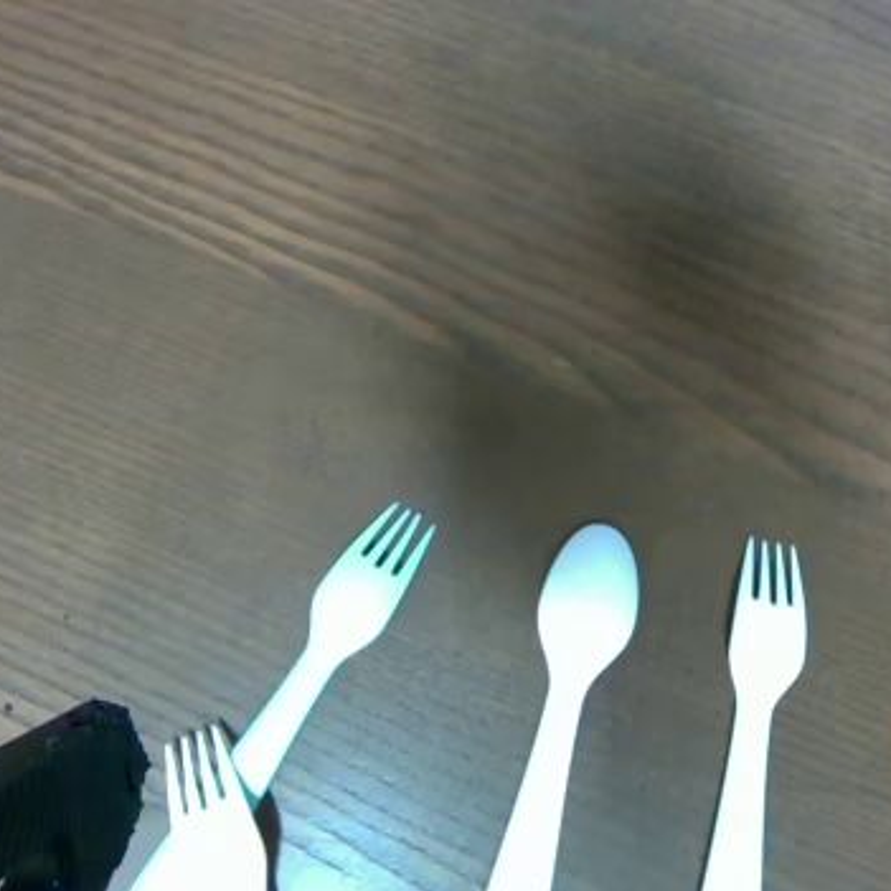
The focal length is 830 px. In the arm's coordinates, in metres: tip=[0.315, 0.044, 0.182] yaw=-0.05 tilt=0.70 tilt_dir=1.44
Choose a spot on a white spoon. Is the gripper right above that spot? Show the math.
White spoon: at (592, 585)
Spot straight below the gripper: (476, 689)
Offset right in the picture ≈ 0.039 m
Offset up in the picture ≈ 0.035 m
Picture right, in the arm's axes = (cos(yaw), sin(yaw)) = (cos(-0.05), sin(-0.05)) = (0.999, -0.050)
Picture up, in the arm's axes = (-sin(yaw), cos(yaw)) = (0.050, 0.999)
Move = offset right * picture right + offset up * picture up = 0.039 * (0.999, -0.050) + 0.035 * (0.050, 0.999) = (0.041, 0.033) m
Goal = tip + move = (0.315, 0.044) + (0.041, 0.033) = (0.356, 0.077) m
Length of the move = sqrt(0.041^2 + 0.033^2) = 0.053 m
Lined up (within 0.02 m)? 0.053 >= 0.02, so no
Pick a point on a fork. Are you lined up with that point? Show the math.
Fork: at (767, 625)
Spot straight below the gripper: (476, 689)
Offset right in the picture ≈ 0.099 m
Offset up in the picture ≈ 0.022 m
Picture right, in the arm's axes = (cos(yaw), sin(yaw)) = (cos(-0.05), sin(-0.05)) = (0.999, -0.050)
Picture up, in the arm's axes = (-sin(yaw), cos(yaw)) = (0.050, 0.999)
Move = offset right * picture right + offset up * picture up = 0.099 * (0.999, -0.050) + 0.022 * (0.050, 0.999) = (0.100, 0.017) m
Goal = tip + move = (0.315, 0.044) + (0.100, 0.017) = (0.415, 0.061) m
Length of the move = sqrt(0.100^2 + 0.017^2) = 0.101 m
Lined up (within 0.02 m)? 0.101 >= 0.02, so no
